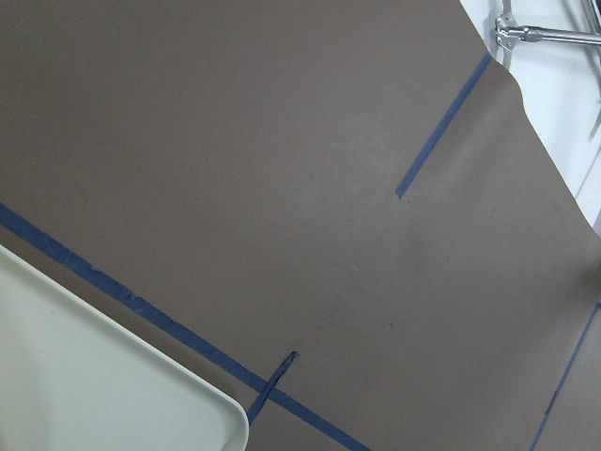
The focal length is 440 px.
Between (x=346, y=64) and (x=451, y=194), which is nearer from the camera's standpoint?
(x=346, y=64)

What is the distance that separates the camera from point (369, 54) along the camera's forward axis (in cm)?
37.9

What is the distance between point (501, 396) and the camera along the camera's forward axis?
1.690ft

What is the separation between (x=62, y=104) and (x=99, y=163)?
40 millimetres

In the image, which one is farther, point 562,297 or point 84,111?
point 562,297

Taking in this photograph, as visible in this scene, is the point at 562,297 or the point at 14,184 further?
the point at 562,297

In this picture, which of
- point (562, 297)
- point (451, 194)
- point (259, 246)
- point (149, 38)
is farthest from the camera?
point (562, 297)

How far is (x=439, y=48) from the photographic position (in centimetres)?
42.2

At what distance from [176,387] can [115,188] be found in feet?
0.475

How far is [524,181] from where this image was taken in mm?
507

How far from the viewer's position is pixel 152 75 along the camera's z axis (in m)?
0.288

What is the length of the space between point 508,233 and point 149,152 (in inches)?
15.77

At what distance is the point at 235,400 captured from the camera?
12.78 inches

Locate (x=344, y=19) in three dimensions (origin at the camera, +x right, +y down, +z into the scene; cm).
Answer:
(3.6, -17.3, 36.3)

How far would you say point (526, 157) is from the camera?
50.6 cm

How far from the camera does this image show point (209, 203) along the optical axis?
315 mm

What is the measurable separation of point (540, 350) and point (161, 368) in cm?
47.3

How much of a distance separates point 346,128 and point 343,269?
0.398ft

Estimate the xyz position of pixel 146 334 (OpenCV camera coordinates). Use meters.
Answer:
(-0.105, 0.073, 0.298)

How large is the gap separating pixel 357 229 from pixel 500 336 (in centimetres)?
24.9

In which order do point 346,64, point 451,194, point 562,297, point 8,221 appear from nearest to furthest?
1. point 8,221
2. point 346,64
3. point 451,194
4. point 562,297

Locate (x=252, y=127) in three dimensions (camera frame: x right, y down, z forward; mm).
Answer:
(-37, -75, 327)

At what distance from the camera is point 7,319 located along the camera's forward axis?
25.4cm
